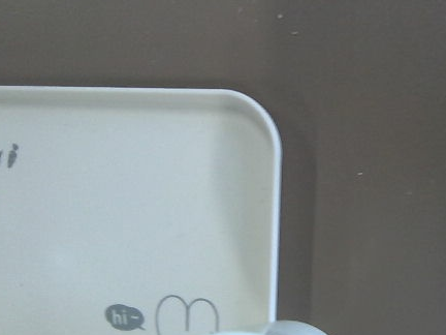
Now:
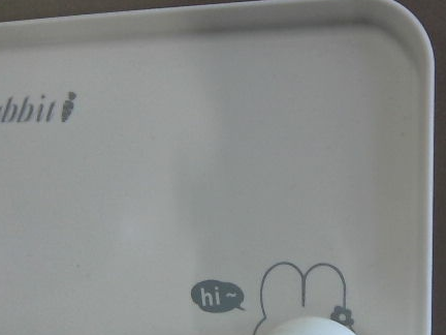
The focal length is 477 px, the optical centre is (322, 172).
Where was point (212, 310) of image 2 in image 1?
[120, 328]
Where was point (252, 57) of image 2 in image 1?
[152, 129]
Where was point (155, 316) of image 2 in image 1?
[79, 329]
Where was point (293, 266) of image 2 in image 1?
[180, 298]
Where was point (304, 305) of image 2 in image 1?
[187, 330]
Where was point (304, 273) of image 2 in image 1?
[188, 305]
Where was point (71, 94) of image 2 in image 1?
[15, 146]
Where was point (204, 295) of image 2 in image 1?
[115, 315]
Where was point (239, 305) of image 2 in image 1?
[140, 326]
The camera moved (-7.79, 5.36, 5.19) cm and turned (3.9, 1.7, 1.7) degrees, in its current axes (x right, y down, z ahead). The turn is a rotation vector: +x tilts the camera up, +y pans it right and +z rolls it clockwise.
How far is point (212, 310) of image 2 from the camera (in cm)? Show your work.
In image 1: (120, 328)
Lens distortion: small
Corrected for the turn = (120, 328) rotated by (-3.9, -1.7, -1.7) degrees = (103, 374)
Shift in x = 103 - 212 = -109 px
Pixels from centre = 103 - 322 = -219 px
Depth = (focal length * move right - pixels from centre * move ahead) / shift = (477 * (-7.79) - (-219) * 5.19) / (-109) = (-3715.83 - (-1136.61)) / (-109) = -2579.22 / (-109) = 23.7 cm
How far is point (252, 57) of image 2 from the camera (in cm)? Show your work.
In image 1: (152, 129)
Lens distortion: small
Corrected for the turn = (152, 129) rotated by (-3.9, -1.7, -1.7) degrees = (136, 167)
Shift in x = 136 - 252 = -116 px
Pixels from centre = 136 - 322 = -186 px
Depth = (focal length * move right - pixels from centre * move ahead) / shift = (477 * (-7.79) - (-186) * 5.19) / (-116) = (-3715.83 - (-965.34)) / (-116) = -2750.49 / (-116) = 23.7 cm
